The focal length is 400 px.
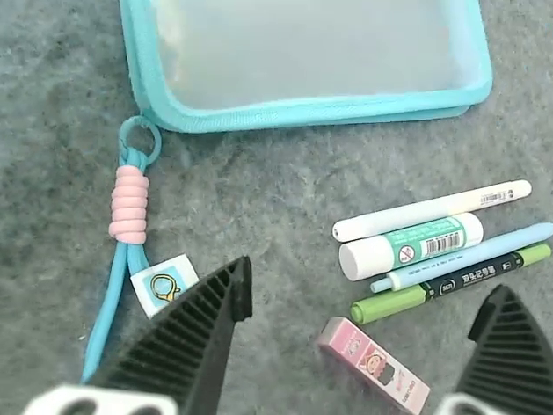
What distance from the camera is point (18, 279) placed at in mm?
172

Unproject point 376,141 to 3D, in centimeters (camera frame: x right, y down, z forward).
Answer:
(5.9, -3.8, 23.1)

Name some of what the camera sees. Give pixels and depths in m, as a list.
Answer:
- green marker (449, 281): 0.217 m
- glue stick (410, 245): 0.205 m
- white pen (432, 210): 0.222 m
- pink eraser (370, 367): 0.189 m
- small printed tag (164, 287): 0.182 m
- blue pen (467, 255): 0.223 m

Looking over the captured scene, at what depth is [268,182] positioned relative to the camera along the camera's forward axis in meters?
0.208

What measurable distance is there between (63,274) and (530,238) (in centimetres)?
25.9

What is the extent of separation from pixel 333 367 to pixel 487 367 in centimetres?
12.0

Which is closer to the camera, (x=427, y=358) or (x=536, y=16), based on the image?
(x=427, y=358)

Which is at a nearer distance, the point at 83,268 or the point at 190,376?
the point at 190,376

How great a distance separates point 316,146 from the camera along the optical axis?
8.65 inches

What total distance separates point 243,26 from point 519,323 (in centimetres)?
19.7

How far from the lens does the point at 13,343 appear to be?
16.6 cm

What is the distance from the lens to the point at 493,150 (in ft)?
0.839

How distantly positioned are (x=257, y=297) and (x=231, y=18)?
0.153m

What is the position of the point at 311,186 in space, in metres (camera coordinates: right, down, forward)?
(0.019, -0.011, 0.214)

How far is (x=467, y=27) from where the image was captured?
26.2cm

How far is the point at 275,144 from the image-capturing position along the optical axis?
0.214 m

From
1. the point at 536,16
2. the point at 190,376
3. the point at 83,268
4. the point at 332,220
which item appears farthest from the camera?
the point at 536,16

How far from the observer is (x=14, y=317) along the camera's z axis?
16.8 centimetres
